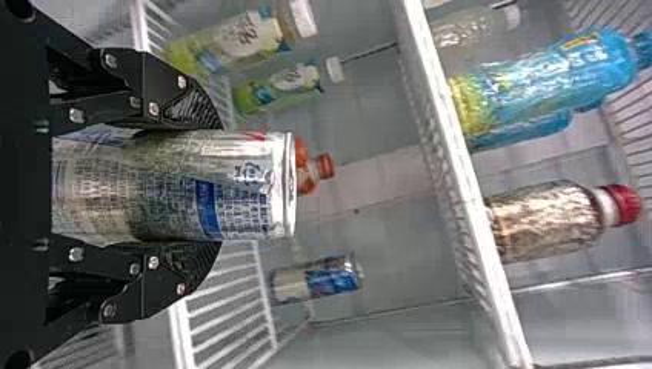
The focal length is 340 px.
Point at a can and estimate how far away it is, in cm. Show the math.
Pixel: (162, 185)
Endpoints: (174, 131), (174, 239)
Apparent size = 239 - 131 = 108 px
True size ≈ 5.0 cm
Distance = focal length · true size / apparent size = 340 · 5.0 / 108 = 15.7 cm
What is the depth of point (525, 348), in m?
0.235
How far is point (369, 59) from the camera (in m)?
0.643
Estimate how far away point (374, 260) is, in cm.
60.2
